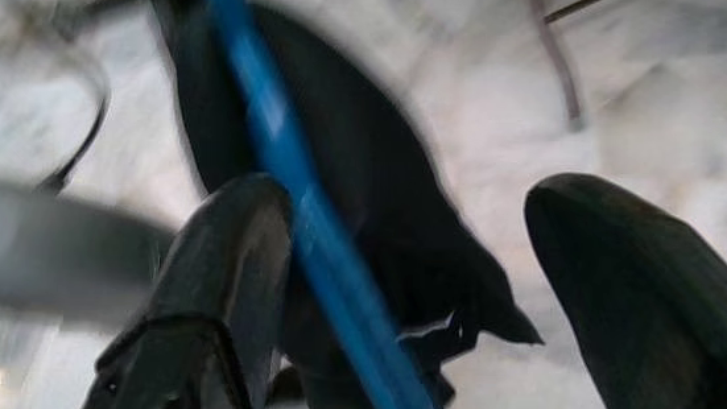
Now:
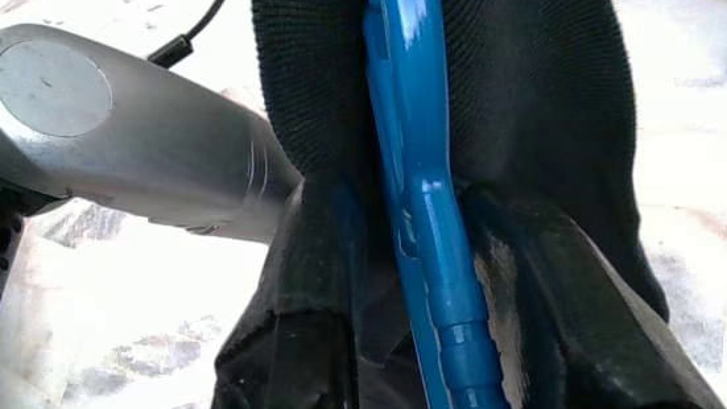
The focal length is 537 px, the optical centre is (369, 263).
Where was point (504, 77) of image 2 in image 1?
[324, 170]
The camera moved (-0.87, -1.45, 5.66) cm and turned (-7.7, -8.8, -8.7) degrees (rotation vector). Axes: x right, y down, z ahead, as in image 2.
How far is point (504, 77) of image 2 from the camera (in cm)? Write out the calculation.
Match in image 1: (324, 170)
Lens distortion: small
Corrected for the turn = (324, 170) rotated by (7.7, 8.8, 8.7) degrees = (427, 94)
Shift in x = 427 - 504 = -77 px
Pixels from centre = 427 - 369 = 58 px
Depth = (focal length * move right - pixels from centre * move ahead) / shift = (537 * (-0.87) - 58 * 5.66) / (-77) = (-467.19 - 328.28) / (-77) = -795.47 / (-77) = 10.3 cm
